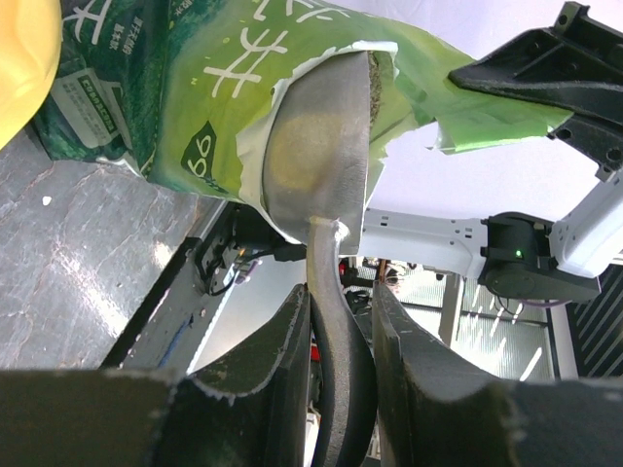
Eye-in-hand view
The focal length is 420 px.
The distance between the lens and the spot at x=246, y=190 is 17.4 cm.
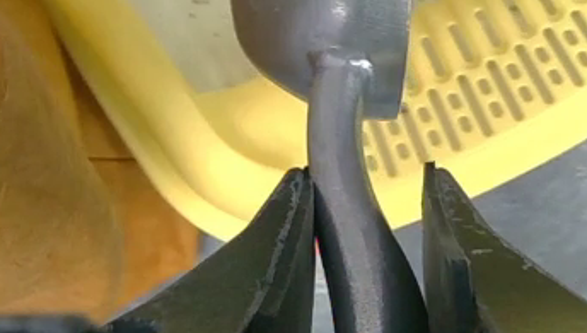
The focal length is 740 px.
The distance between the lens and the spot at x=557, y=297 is 8.4 cm.
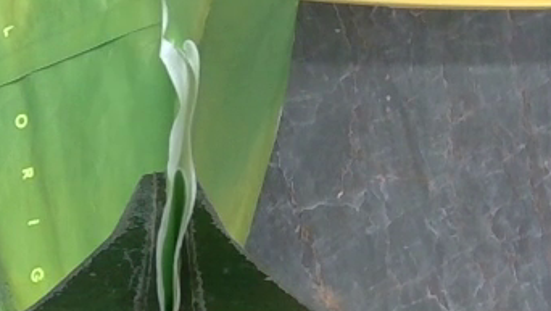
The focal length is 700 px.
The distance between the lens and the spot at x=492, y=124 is 49.0 cm.
